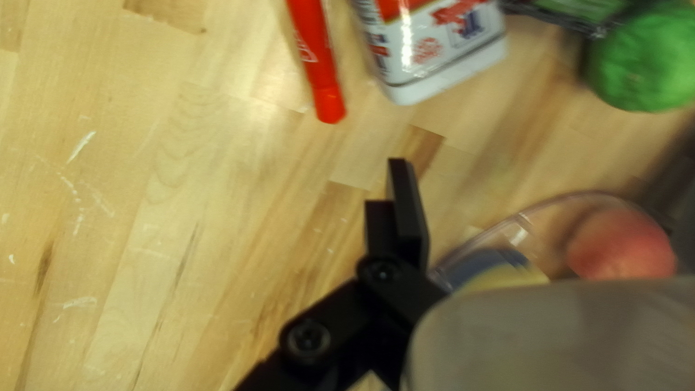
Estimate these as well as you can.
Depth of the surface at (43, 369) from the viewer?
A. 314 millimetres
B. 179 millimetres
A.
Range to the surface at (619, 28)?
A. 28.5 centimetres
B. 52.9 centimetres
A.
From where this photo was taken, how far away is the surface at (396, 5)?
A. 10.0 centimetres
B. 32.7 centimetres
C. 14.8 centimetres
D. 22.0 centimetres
D.
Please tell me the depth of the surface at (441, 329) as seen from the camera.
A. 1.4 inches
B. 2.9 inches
B.
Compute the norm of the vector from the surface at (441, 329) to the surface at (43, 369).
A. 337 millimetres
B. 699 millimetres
A.
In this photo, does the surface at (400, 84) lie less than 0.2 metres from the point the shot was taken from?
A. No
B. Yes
A.
